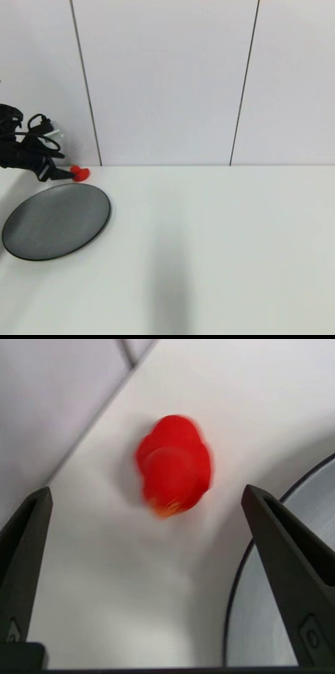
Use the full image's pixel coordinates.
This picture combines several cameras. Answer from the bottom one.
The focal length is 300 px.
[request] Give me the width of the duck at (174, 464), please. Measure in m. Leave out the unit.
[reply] 0.041
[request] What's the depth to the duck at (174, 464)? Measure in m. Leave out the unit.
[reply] 0.142
